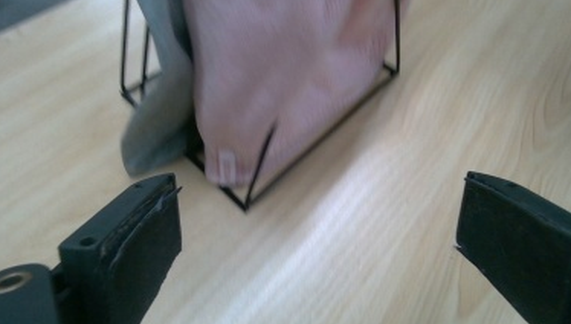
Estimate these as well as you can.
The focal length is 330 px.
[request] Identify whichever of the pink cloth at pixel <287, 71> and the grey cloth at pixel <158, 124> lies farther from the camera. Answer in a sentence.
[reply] The more distant is the grey cloth.
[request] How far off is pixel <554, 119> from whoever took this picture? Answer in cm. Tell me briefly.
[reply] 27.8cm, roughly.
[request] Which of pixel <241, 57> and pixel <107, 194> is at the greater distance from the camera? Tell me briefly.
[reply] Probably pixel <107, 194>.
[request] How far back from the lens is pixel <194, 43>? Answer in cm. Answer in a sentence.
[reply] The depth is 15.8cm.
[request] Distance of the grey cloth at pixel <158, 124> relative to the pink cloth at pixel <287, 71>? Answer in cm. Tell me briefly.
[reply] Close to 9.7cm.
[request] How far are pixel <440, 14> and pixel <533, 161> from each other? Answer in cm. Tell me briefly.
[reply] Estimated: 19.1cm.
